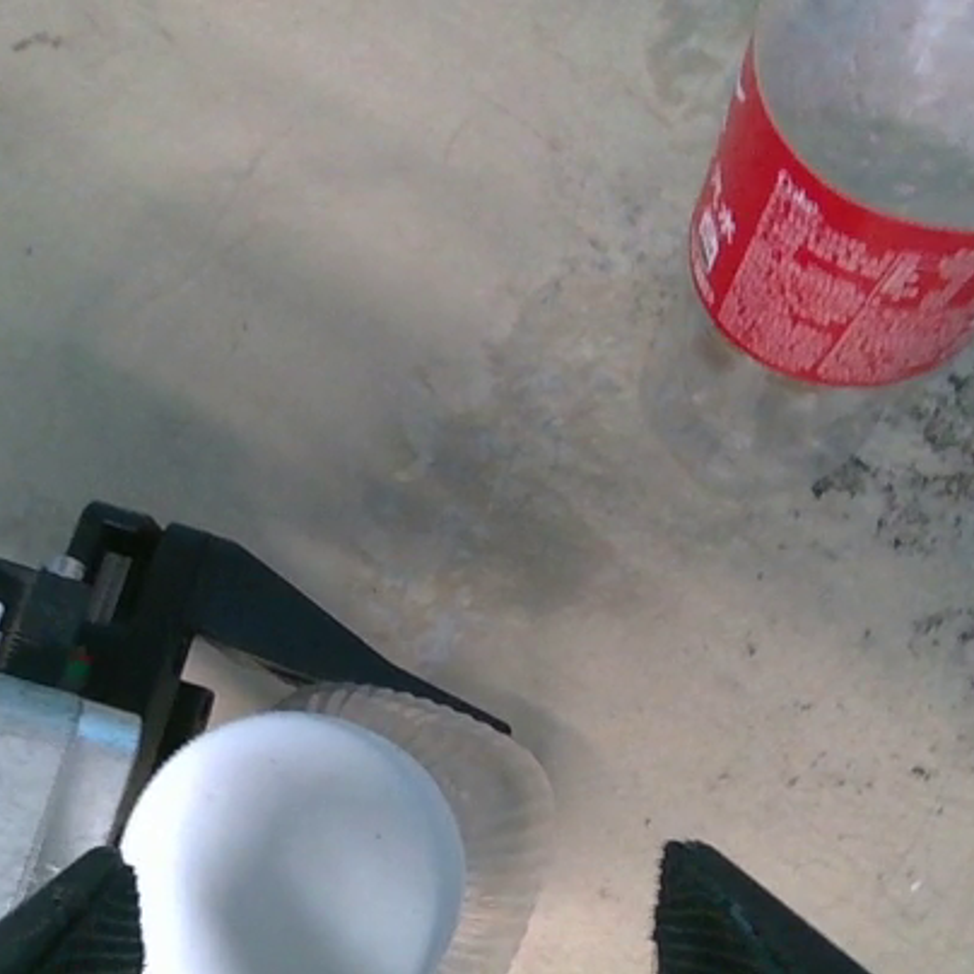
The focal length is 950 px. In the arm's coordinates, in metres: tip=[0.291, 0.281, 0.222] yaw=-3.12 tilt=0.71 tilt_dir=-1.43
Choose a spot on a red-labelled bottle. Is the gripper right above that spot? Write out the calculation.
Red-labelled bottle: pixel (866, 230)
Where the gripper would land: (411, 882)
Gap right in the picture: about 0.074 m
Gap up in the picture: about 0.101 m
Picture right, in the arm's axes = (cos(yaw), sin(yaw)) = (cos(-3.12), sin(-3.12)) = (-1.000, -0.022)
Picture up, in the arm's axes = (-sin(yaw), cos(yaw)) = (0.022, -1.000)
Move = gap right * picture right + gap up * picture up = 0.074 * (-1.000, -0.022) + 0.101 * (0.022, -1.000) = (-0.072, -0.103) m
Target = tip + move = (0.291, 0.281) + (-0.072, -0.103) = (0.219, 0.178) m
Distance to move = sqrt((-0.072)^2 + (-0.103)^2) = 0.126 m
Lined up (within 0.02 m)? 0.126 >= 0.02, so no
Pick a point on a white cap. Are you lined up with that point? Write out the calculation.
White cap: pixel (300, 886)
Where the gripper would land: (411, 882)
Gap right in the picture: about -0.012 m
Gap up in the picture: about 0.000 m
Picture right, in the arm's axes = (cos(yaw), sin(yaw)) = (cos(-3.12), sin(-3.12)) = (-1.000, -0.022)
Picture up, in the arm's axes = (-sin(yaw), cos(yaw)) = (0.022, -1.000)
Move = gap right * picture right + gap up * picture up = -0.012 * (-1.000, -0.022) + 0.000 * (0.022, -1.000) = (0.012, 0.000) m
Target = tip + move = (0.291, 0.281) + (0.012, 0.000) = (0.303, 0.281) m
Distance to move = sqrt(0.012^2 + 0.000^2) = 0.012 m
Lined up (within 0.02 m)? 0.012 < 0.02, so yes
